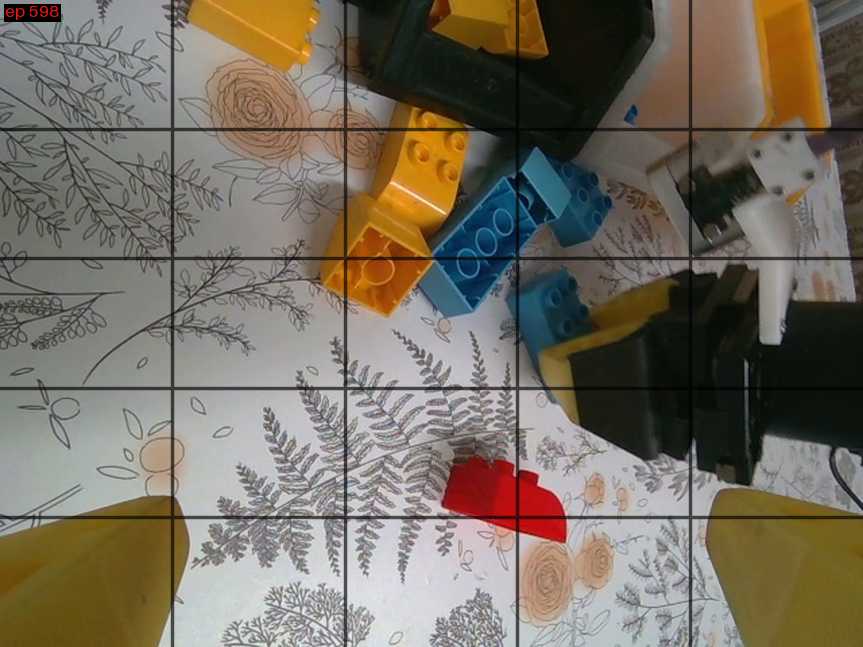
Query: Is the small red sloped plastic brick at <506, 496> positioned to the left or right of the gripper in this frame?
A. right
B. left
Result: A
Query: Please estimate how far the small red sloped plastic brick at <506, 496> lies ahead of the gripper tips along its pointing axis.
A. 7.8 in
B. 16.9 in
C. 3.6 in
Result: C
